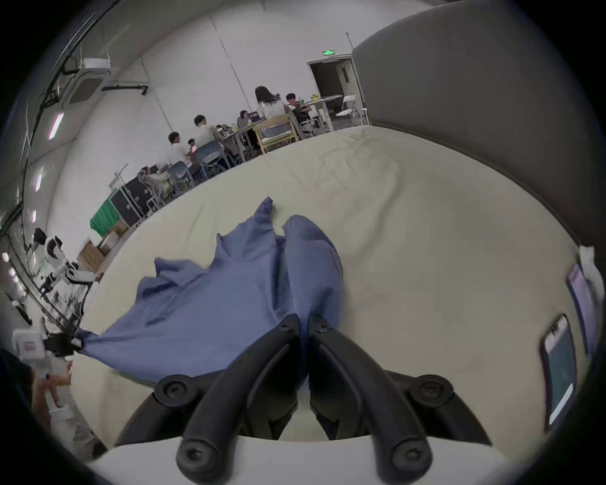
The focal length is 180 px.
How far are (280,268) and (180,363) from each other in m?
0.184

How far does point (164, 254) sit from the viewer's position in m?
0.476

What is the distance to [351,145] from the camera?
645 millimetres

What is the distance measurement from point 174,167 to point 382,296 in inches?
146.98

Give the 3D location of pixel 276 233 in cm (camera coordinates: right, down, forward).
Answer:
(-5.2, -1.8, 35.3)

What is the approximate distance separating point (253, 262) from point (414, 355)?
0.747 ft

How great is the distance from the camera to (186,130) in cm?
416.0

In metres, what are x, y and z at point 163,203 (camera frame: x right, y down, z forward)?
(-3.230, -0.918, 3.296)

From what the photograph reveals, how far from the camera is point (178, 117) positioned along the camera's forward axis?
3.805 meters

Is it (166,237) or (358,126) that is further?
(358,126)

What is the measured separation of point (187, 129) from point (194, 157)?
9.439 feet

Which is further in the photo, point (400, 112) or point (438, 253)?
point (400, 112)

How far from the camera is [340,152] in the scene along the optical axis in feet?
1.995

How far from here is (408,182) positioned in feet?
1.137

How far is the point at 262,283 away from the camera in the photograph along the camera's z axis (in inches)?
8.23

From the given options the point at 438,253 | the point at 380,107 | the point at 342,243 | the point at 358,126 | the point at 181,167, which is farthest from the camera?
the point at 181,167

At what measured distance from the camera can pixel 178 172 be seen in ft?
8.816

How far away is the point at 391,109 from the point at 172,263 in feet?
3.438

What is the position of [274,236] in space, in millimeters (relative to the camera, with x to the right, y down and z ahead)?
(-53, -11, 332)

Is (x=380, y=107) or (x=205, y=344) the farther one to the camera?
(x=380, y=107)

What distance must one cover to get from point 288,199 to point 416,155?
1.370 ft

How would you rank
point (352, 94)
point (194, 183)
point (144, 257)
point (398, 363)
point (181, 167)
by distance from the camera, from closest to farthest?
point (398, 363)
point (144, 257)
point (181, 167)
point (194, 183)
point (352, 94)

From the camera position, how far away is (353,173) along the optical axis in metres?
0.446
